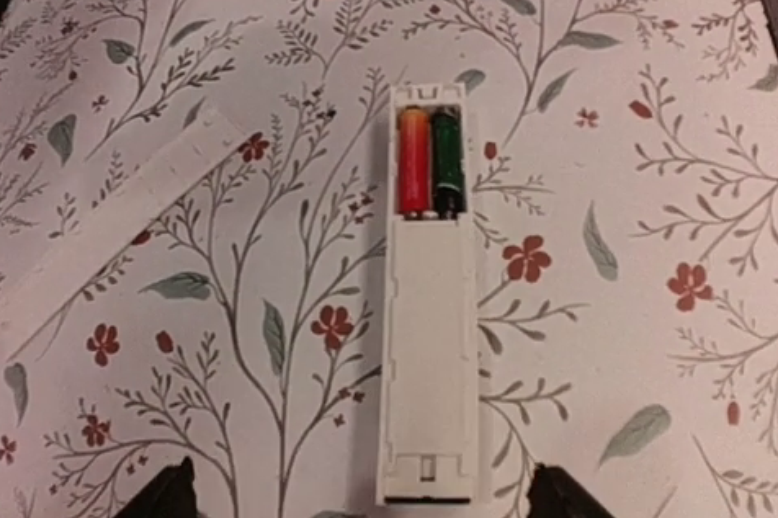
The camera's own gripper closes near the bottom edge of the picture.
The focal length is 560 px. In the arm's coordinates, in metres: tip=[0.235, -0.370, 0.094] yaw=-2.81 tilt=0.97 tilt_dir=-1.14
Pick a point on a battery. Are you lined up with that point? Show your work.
Battery: at (414, 123)
Spot straight below the gripper: (392, 498)
Gap right in the image ~ 0.012 m
Gap up in the image ~ 0.127 m
Image right, in the arm's axes = (cos(yaw), sin(yaw)) = (cos(-2.81), sin(-2.81)) = (-0.946, -0.326)
Image up, in the arm's axes = (-sin(yaw), cos(yaw)) = (0.326, -0.946)
Move = gap right * image right + gap up * image up = 0.012 * (-0.946, -0.326) + 0.127 * (0.326, -0.946) = (0.030, -0.124) m
Goal = tip + move = (0.235, -0.370) + (0.030, -0.124) = (0.265, -0.494) m
Distance to move = sqrt(0.030**2 + (-0.124)**2) = 0.128 m
Lined up (within 0.02 m)? 0.128 >= 0.02, so no
